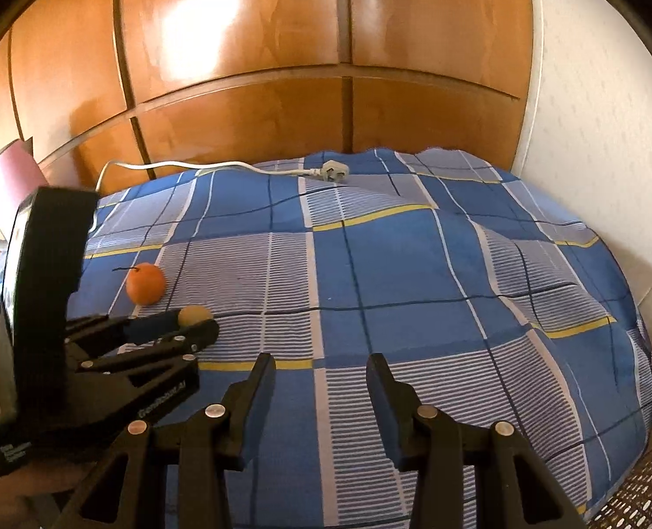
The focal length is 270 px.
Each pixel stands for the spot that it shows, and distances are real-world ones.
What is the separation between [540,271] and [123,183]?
0.699m

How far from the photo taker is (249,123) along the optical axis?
41.0 centimetres

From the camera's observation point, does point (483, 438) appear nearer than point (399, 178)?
Yes

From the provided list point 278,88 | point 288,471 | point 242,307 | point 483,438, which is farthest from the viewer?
point 278,88

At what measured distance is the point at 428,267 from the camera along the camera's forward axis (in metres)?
0.242

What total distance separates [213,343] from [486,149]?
1.953 feet

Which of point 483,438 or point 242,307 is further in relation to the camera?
point 242,307

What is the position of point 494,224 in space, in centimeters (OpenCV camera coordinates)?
(22.0, -5.7, 30.1)

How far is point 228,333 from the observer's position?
0.193 m

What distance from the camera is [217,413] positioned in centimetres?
6.9

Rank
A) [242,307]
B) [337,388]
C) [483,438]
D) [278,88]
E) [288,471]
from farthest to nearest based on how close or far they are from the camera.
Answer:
1. [278,88]
2. [242,307]
3. [337,388]
4. [288,471]
5. [483,438]

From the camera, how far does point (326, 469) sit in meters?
0.118

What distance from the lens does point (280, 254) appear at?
0.853 ft

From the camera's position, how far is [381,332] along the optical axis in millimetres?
192

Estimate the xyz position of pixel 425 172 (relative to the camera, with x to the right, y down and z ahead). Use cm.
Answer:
(16.1, -15.2, 39.8)

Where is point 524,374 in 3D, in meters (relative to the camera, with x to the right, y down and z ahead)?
(0.150, 0.078, 0.148)

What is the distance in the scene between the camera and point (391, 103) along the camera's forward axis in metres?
0.405

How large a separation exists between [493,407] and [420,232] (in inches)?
6.82

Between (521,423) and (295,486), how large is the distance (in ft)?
0.504

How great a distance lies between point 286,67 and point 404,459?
490 mm

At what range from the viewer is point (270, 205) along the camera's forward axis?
315 mm

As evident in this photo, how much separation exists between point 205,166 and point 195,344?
343 mm

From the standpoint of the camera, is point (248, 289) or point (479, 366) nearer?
point (479, 366)
